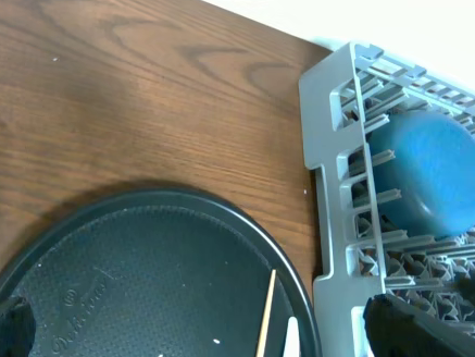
tool tip to the thin wooden chopstick at (272, 280) along axis = 26 cm
the thin wooden chopstick at (272, 280) left/right of gripper = Right
